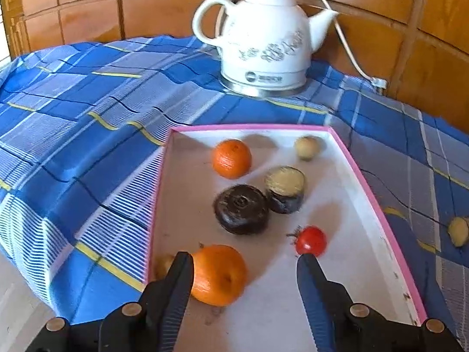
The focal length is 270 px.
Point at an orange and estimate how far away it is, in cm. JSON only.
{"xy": [218, 274], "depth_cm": 15.7}
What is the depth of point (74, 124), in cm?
30.9
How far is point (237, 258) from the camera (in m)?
0.171
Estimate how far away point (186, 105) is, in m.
0.370
